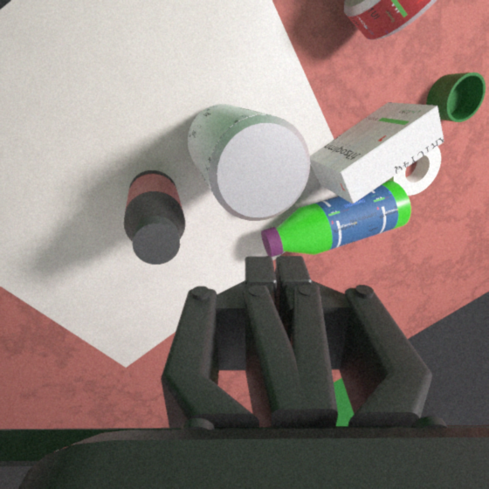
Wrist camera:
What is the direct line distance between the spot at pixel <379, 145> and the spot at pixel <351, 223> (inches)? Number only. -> 3.1
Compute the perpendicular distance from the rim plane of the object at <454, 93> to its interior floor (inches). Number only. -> 0.9
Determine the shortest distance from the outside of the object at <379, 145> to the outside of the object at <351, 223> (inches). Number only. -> 0.4
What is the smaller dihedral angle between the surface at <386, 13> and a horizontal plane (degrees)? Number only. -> 61
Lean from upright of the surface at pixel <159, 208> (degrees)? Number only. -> 23
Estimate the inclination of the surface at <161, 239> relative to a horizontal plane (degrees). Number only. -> 0
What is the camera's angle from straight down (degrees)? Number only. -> 31
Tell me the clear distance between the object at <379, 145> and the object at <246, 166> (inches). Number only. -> 2.3
